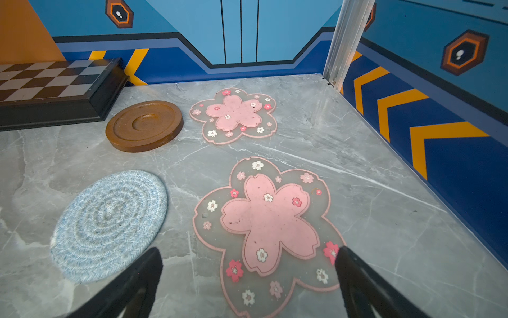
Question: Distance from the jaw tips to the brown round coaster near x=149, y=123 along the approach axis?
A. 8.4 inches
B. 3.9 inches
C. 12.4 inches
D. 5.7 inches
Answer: A

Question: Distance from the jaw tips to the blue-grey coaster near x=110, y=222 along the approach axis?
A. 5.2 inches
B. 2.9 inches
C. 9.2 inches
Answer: B

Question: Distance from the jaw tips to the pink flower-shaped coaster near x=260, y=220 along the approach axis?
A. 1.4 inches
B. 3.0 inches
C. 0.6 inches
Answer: B

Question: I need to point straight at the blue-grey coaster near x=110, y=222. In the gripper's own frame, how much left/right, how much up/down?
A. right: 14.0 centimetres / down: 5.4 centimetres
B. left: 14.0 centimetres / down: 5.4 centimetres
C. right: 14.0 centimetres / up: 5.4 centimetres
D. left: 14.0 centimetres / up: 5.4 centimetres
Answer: B

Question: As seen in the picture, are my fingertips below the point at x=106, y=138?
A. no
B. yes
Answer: B

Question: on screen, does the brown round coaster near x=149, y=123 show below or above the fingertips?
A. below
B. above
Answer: B

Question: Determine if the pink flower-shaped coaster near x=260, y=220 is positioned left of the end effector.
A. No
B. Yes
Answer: A

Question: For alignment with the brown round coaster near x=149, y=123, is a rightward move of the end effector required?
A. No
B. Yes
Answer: A

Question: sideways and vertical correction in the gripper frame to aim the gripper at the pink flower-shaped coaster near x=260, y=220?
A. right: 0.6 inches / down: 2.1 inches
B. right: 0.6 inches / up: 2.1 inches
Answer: A

